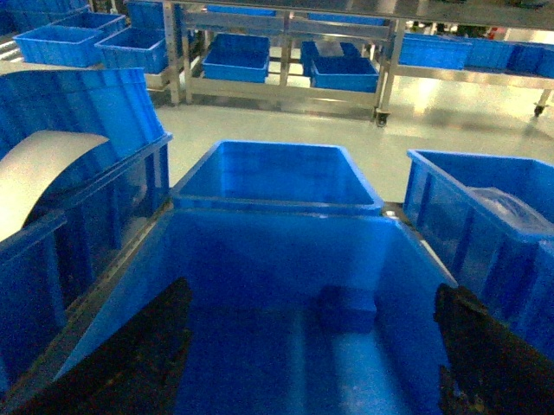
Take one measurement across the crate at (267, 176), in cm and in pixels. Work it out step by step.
Physical size ≈ 31.9 cm
Edges: (187, 173), (366, 181)
Size in pixels = √((366 - 187)² + (181 - 173)²) = 179 px
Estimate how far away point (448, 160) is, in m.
0.883
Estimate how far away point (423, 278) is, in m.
0.384
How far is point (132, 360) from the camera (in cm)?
6.7
